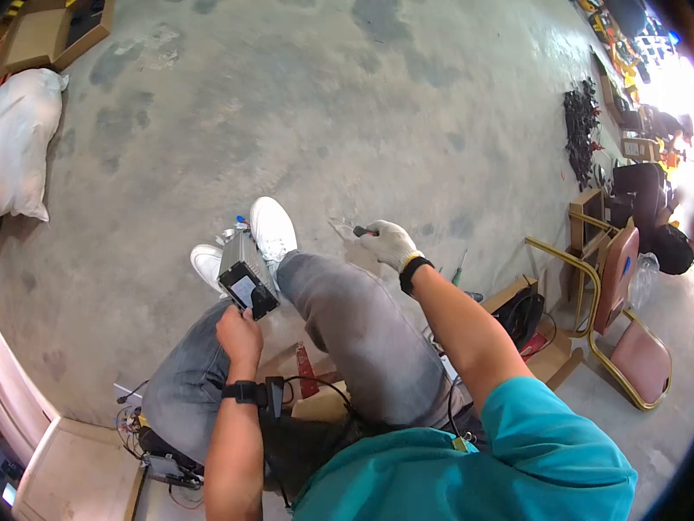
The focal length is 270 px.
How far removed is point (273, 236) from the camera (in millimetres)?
628

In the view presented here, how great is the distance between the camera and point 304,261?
47.4 cm

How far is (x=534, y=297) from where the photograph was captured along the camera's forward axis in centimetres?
85.4

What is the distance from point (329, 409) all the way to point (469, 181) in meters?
0.760

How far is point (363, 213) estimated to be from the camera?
0.747 m

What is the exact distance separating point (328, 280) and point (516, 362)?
0.261 m

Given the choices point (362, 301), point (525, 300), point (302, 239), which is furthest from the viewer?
point (525, 300)

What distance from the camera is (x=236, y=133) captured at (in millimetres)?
579

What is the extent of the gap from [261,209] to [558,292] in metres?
1.299

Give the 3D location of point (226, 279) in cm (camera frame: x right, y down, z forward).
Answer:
(-21.2, 3.4, 43.8)

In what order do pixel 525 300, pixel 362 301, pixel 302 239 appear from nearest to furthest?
pixel 362 301 → pixel 302 239 → pixel 525 300

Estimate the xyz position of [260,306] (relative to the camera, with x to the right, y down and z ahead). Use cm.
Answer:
(-16.3, 8.7, 48.0)

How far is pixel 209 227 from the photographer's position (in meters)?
0.623

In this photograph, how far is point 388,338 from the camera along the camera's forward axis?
0.938ft

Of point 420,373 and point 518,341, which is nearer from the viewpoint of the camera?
point 420,373

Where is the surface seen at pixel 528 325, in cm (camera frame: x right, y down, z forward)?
(72.9, 25.6, 86.3)

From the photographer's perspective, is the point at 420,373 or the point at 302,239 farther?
the point at 302,239

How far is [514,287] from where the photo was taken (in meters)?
0.885

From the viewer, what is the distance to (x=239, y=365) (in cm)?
35.1

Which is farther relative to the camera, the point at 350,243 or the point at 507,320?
the point at 507,320

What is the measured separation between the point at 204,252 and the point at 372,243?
0.425 m

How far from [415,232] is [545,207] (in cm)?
61.7

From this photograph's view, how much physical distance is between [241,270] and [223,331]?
114 mm
